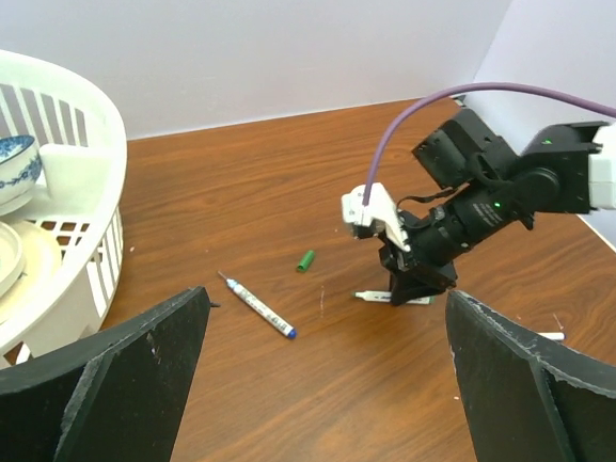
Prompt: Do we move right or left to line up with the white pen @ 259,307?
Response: Left

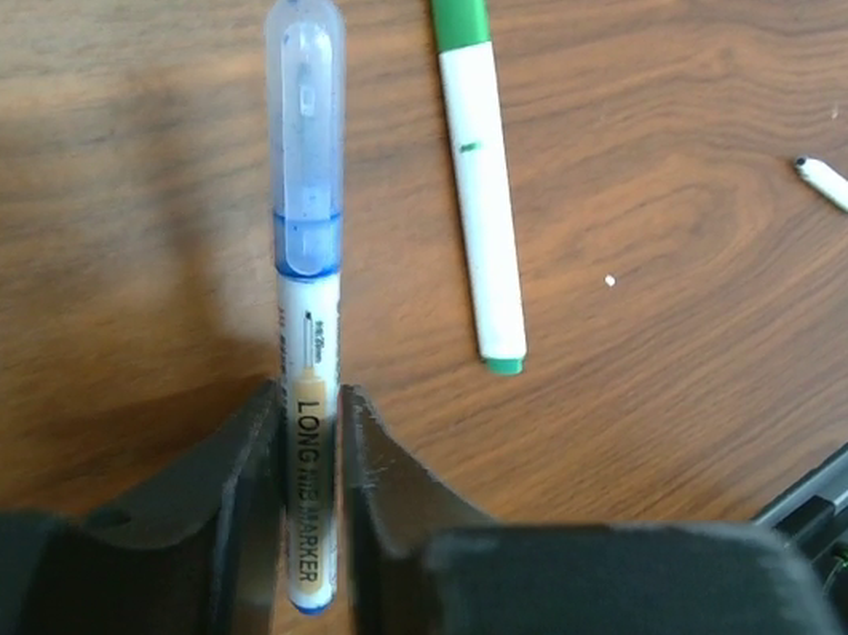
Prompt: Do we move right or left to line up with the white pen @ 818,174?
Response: Right

